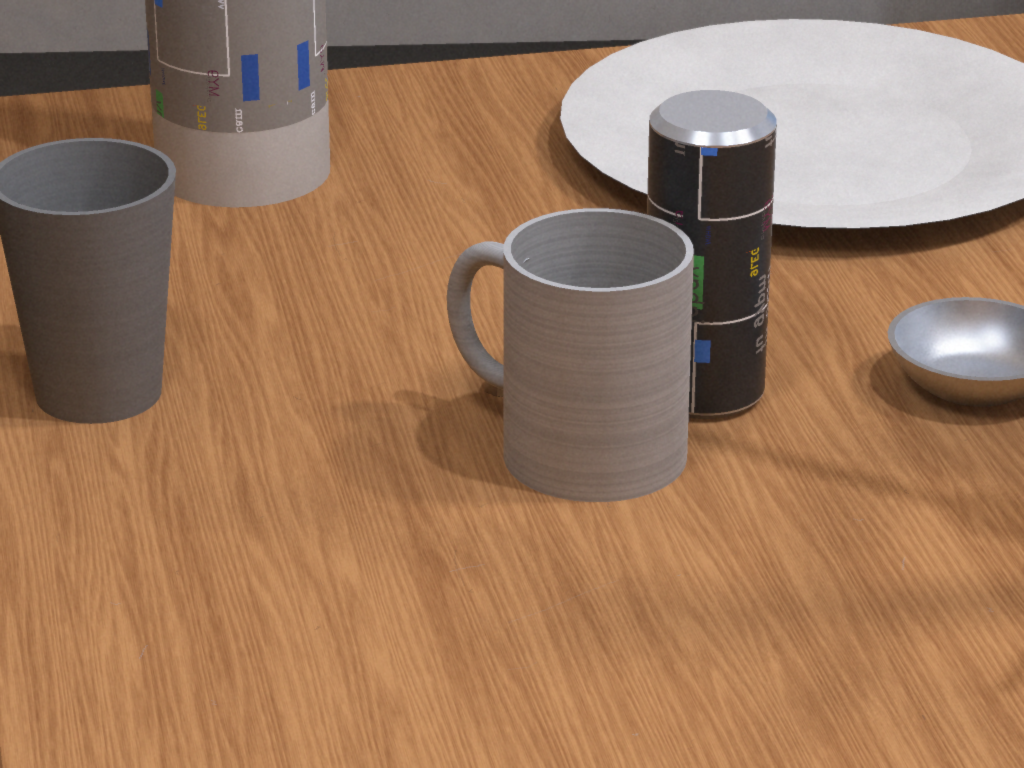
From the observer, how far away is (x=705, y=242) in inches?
49.37

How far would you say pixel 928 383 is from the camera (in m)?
1.29

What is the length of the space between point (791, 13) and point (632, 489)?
2.71m

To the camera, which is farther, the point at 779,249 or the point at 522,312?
the point at 779,249

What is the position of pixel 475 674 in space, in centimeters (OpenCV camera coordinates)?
(-1.4, 10.8, 112.6)

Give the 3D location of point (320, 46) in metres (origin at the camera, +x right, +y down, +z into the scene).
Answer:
(-0.094, -0.165, 1.479)

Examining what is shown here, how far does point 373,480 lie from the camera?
1.25 metres

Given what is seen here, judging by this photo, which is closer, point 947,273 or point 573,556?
point 573,556

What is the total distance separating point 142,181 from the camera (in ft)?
4.26

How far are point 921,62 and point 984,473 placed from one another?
0.42m

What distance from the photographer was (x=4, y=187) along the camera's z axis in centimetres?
127.8

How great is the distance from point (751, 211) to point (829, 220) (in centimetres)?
19.1

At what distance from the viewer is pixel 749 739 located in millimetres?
1089

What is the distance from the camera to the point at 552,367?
1212 millimetres

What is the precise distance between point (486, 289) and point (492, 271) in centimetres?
1.9

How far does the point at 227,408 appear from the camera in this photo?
1307 mm

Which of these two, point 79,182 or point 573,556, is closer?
point 573,556
